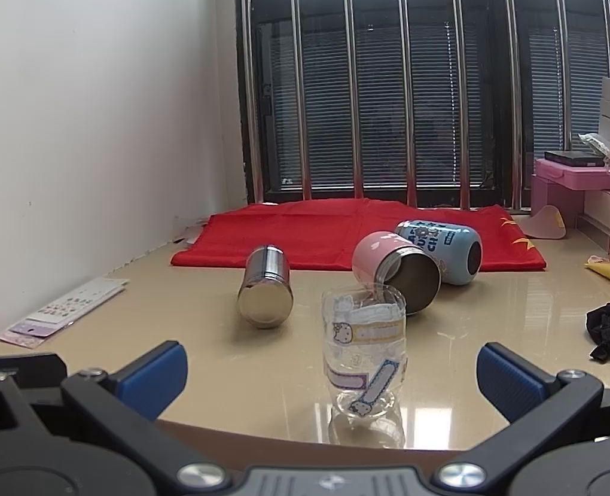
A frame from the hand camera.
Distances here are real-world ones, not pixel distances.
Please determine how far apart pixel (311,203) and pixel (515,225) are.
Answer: 469 millimetres
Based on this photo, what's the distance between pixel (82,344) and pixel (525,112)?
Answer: 1068 millimetres
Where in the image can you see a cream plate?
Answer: No cream plate visible
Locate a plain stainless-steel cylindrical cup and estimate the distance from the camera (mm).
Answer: (265,293), 511 millimetres
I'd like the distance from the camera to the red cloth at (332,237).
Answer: 834 millimetres
